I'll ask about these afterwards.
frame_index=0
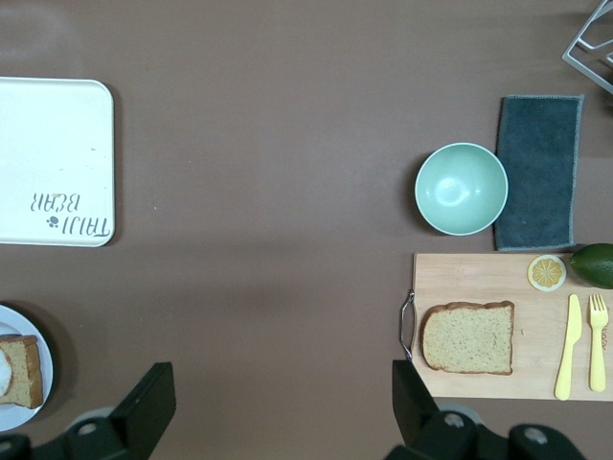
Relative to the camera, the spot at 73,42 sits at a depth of 588 millimetres.
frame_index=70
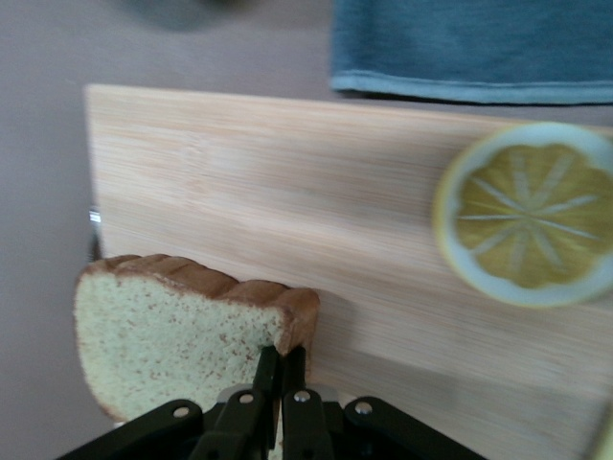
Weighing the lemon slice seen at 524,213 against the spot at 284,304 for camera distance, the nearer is the lemon slice seen at 524,213.
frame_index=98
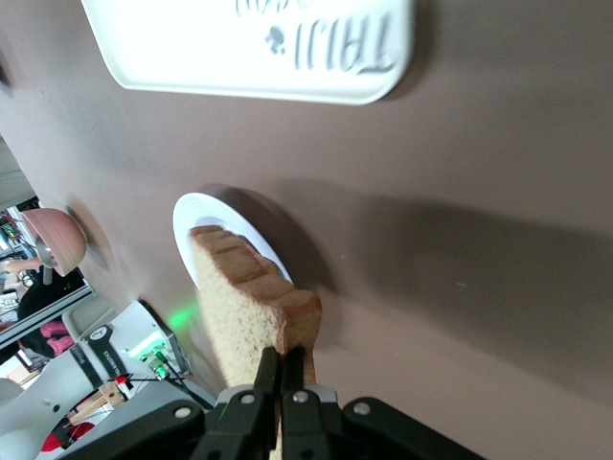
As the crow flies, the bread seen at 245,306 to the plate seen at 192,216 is 270 millimetres.
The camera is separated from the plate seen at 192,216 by 418 millimetres.
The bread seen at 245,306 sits 173 millimetres from the camera.
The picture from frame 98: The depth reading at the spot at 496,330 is 259 millimetres.
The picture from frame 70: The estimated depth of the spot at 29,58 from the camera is 214 millimetres.
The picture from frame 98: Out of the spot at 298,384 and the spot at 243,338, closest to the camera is the spot at 298,384.
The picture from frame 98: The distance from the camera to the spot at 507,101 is 188 millimetres.
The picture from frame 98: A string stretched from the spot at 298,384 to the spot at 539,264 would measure 169 millimetres.
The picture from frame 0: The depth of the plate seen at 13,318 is 595 millimetres.
